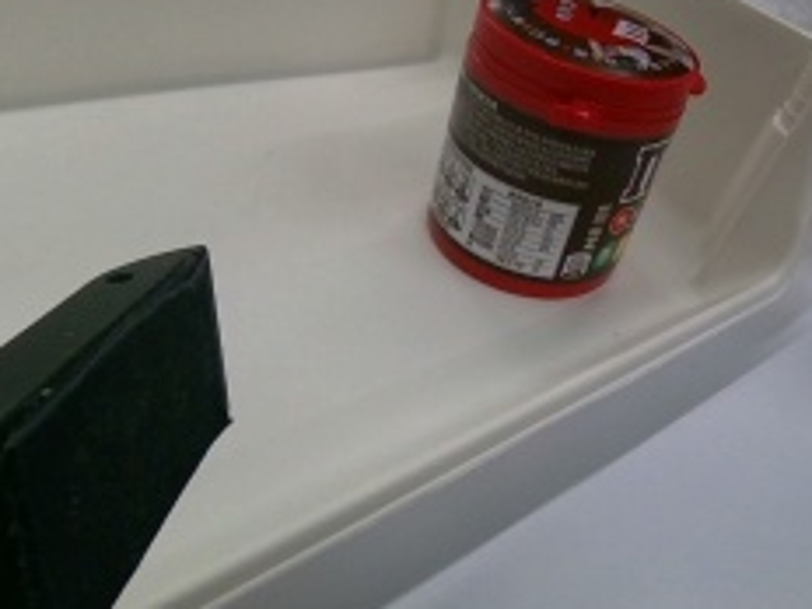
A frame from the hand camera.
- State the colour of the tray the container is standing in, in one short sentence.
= The tray is white.
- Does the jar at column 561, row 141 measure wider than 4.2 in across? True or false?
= false
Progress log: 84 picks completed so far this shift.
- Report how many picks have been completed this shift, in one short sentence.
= 84 picks have been completed this shift.
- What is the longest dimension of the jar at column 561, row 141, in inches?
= 3.5
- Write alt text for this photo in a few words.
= Red-lidded container in a white tray
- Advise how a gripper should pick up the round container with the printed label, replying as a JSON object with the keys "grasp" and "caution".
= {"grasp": "Close the jaws around opposite sides of the body, below the lid", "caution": "Use moderate force and avoid pulling on the lid, which could open"}
